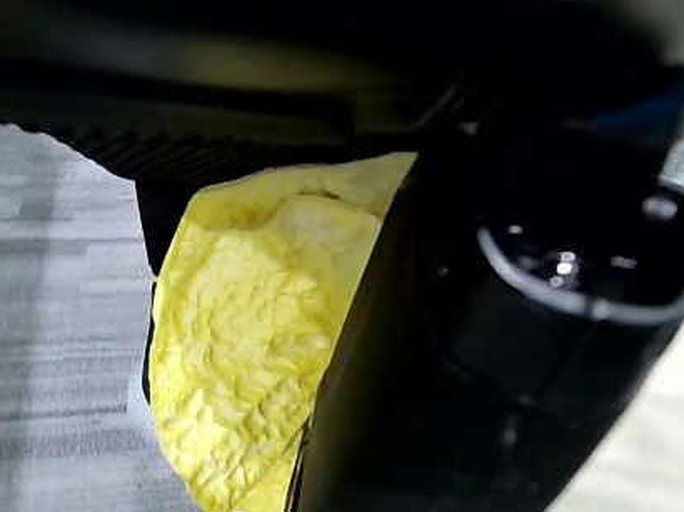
Calculate the distance from pixel (264, 399) to pixel (606, 452). Give it in millimetres.

63

Farther one, pixel (282, 224) or pixel (29, 426)?

pixel (29, 426)

Tell me the distance from the camera to pixel (264, 399). Give it in millimetres.

100

distance camera pixel (606, 452)
Give it in millimetres.

89

